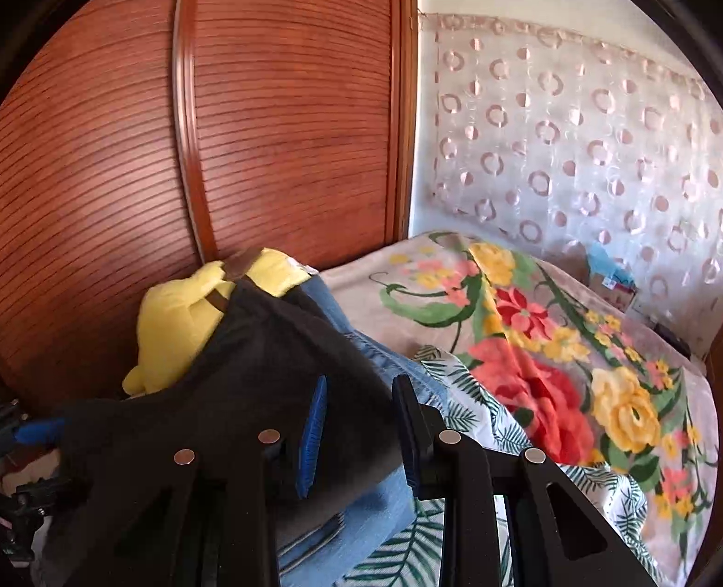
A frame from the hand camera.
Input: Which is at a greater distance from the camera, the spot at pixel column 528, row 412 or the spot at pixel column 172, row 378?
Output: My answer is the spot at pixel column 528, row 412.
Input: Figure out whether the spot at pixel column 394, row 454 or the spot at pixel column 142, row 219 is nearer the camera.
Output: The spot at pixel column 394, row 454 is nearer.
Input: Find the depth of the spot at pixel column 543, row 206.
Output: I'd say 53.0 in.
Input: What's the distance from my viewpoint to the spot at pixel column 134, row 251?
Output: The camera is 18.6 in from the spot at pixel column 134, row 251.
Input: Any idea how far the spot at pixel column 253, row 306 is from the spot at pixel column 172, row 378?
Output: Close to 13.2 in.
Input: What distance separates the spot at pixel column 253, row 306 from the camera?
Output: The depth is 6.6 in.
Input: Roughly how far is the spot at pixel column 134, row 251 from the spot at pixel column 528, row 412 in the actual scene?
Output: They're about 35.8 in apart.
